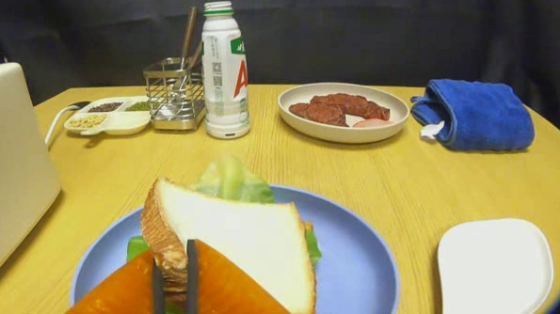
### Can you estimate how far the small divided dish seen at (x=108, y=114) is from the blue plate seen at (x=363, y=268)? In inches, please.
18.0 in.

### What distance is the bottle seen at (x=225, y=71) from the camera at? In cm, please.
37.8 cm.

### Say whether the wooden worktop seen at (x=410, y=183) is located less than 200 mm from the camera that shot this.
No.

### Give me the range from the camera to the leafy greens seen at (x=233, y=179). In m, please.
0.273 m.

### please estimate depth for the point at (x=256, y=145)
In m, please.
0.420 m.

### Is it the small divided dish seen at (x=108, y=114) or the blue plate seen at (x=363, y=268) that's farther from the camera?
The small divided dish.

